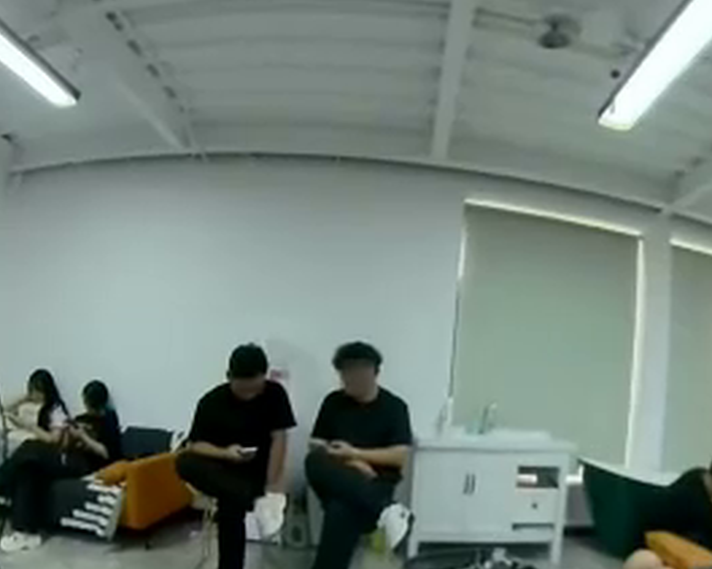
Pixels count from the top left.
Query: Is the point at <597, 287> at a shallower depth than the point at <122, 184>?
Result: yes
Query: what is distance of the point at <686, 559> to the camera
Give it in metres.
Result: 0.91 meters
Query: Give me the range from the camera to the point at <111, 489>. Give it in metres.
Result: 2.14 meters
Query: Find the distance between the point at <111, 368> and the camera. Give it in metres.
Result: 2.98 meters
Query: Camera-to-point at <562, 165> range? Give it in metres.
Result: 2.73 meters
